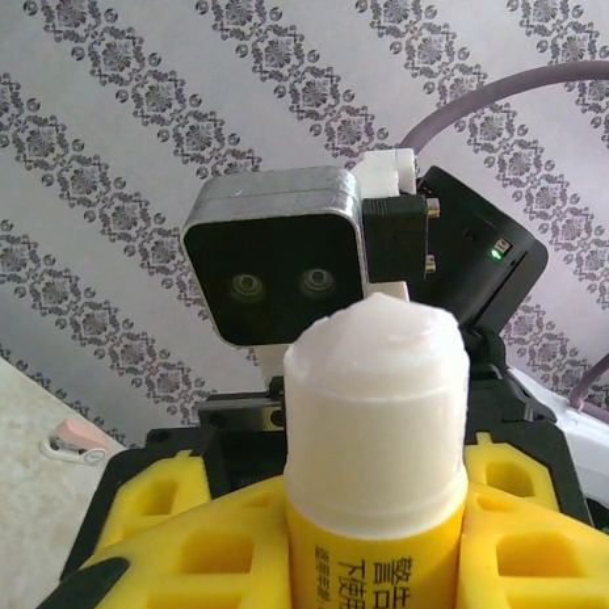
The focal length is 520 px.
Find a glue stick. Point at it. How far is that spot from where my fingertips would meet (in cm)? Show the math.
Where the fingertips would meet: pixel (373, 506), depth ≈ 9.4 cm
Glue stick: pixel (376, 376), depth ≈ 6.0 cm
Ahead = object depth − fingertip depth = 6.0 − 9.4 = -3.4 cm
Right of the fingertips ≈ 0.0 cm
Down from the fingertips ≈ -2.8 cm
Straight-line distance = √(ahead² + right² + down²) = √((-3.4)² + 0.0² + (-2.8)²) = 4.4 cm
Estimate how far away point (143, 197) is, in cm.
62.5
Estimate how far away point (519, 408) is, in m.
0.143
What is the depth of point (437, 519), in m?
0.066
